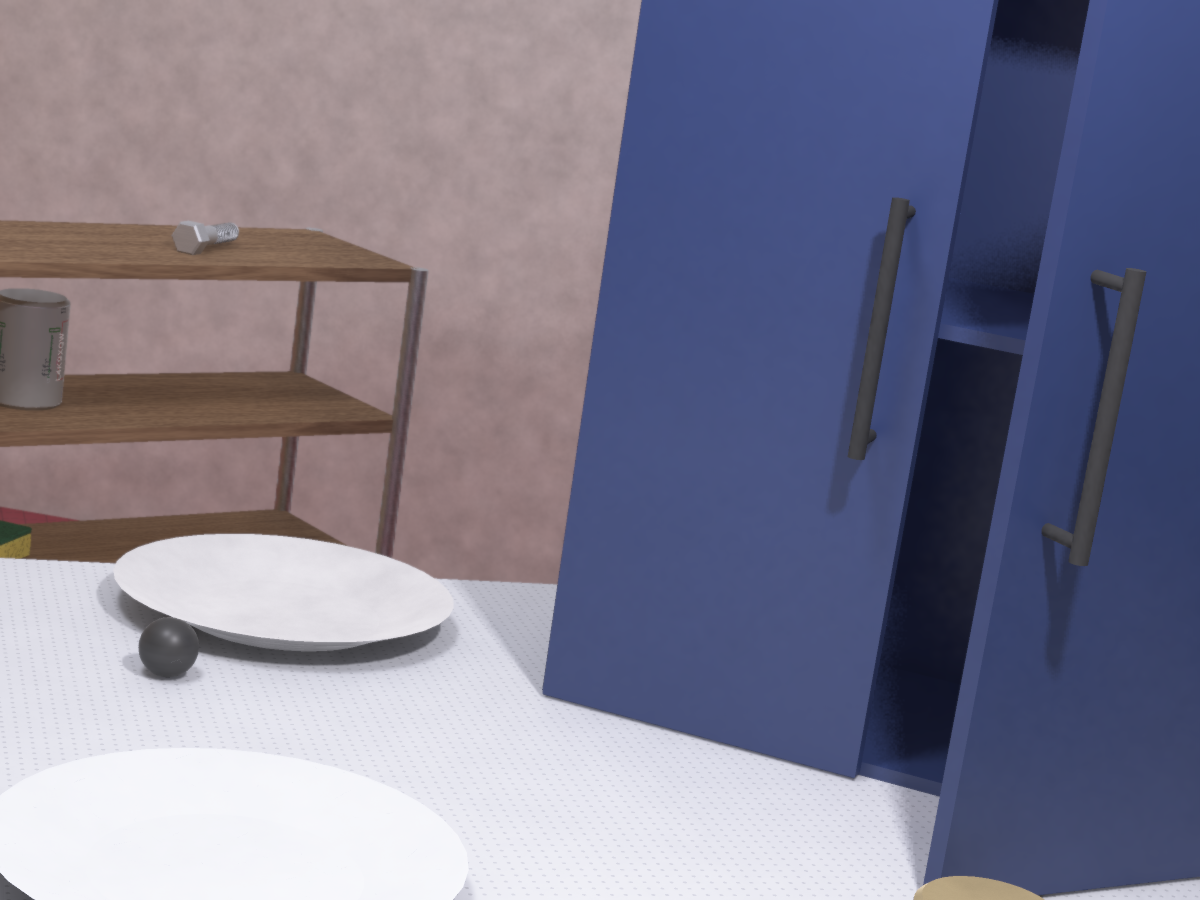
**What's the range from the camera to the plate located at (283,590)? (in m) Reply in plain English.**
1.73m.

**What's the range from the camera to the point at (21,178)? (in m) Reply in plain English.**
4.14m.

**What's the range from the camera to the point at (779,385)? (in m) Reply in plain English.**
1.50m.

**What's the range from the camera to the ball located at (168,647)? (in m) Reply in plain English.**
1.51m.

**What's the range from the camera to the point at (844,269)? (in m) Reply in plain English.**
1.47m.

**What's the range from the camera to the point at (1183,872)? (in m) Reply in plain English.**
1.43m.

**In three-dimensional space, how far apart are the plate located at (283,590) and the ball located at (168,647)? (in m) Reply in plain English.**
I'd say 0.23m.

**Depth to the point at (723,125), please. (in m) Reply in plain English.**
I'd say 1.48m.

